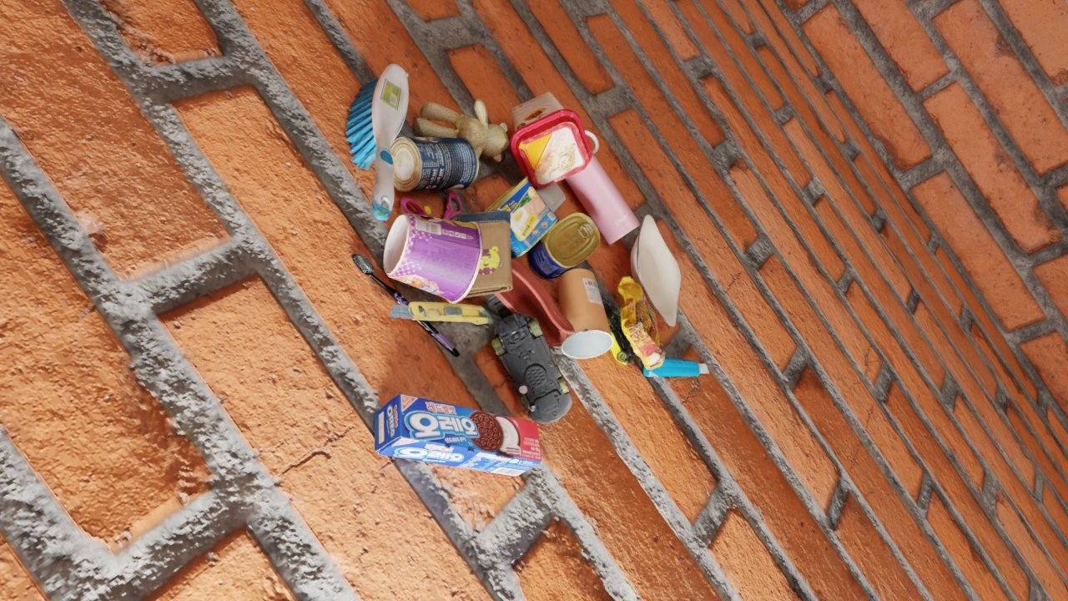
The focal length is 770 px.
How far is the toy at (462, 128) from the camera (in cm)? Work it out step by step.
Endpoints: (420, 109), (508, 143)
Actual size ~ 14.5 cm
Size in pixels = sqrt((508 - 420)**2 + (143 - 109)**2) = 94 px
Depth = focal length * actual size / size in pixels = 770 * 14.5 / 94 = 118.8 cm
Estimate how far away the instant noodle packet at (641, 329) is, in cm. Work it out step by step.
Endpoints: (625, 276), (651, 370)
Actual size ~ 15.6 cm
Size in pixels = sqrt((651 - 625)**2 + (370 - 276)**2) = 98 px
Depth = focal length * actual size / size in pixels = 770 * 15.6 / 98 = 122.6 cm
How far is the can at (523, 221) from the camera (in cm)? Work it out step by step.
Endpoints: (510, 239), (565, 197)
Actual size ~ 10.4 cm
Size in pixels = sqrt((565 - 510)**2 + (239 - 197)**2) = 69 px
Depth = focal length * actual size / size in pixels = 770 * 10.4 / 69 = 116.1 cm
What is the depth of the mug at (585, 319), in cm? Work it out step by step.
Endpoints: (582, 268), (587, 359)
Actual size ~ 13.7 cm
Size in pixels = sqrt((587 - 582)**2 + (359 - 268)**2) = 91 px
Depth = focal length * actual size / size in pixels = 770 * 13.7 / 91 = 115.9 cm
